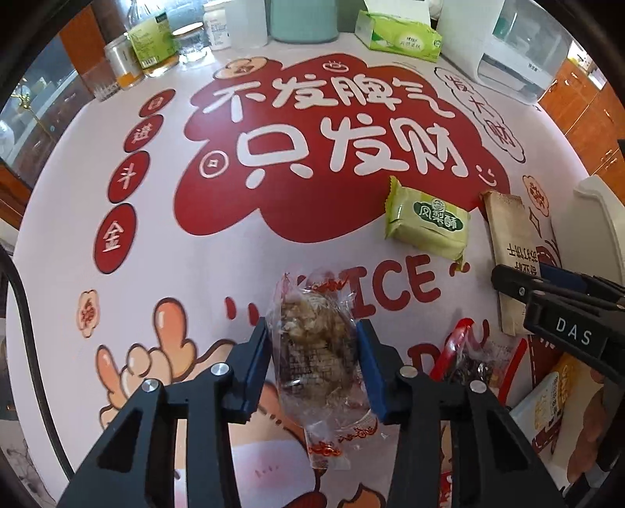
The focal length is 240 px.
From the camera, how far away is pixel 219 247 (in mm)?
147

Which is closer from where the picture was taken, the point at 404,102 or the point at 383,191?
the point at 383,191

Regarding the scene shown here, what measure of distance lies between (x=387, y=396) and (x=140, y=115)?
0.362 m

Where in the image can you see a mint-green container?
[304,19]

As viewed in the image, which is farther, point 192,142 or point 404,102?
point 404,102

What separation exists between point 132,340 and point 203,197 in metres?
0.115

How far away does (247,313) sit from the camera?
134 mm

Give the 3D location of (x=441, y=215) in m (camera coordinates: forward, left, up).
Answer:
(0.140, -0.086, 0.033)

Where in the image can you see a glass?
(102, 84)

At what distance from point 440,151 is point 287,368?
21.5 cm

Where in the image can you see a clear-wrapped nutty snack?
[312, 351]

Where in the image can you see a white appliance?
(519,51)

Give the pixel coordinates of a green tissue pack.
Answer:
[402, 37]

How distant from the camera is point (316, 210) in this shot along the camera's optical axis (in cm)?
15.6

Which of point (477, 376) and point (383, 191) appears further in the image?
point (383, 191)

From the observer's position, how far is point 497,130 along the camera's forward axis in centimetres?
20.7

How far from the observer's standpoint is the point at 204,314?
0.437 ft

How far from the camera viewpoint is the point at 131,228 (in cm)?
15.1

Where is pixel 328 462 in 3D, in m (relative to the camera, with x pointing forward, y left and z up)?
(0.102, -0.010, -0.111)

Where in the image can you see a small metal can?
(120, 65)

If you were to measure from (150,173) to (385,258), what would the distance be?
20.6cm

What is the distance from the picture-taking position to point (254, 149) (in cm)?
17.4

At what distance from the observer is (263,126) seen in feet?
0.600
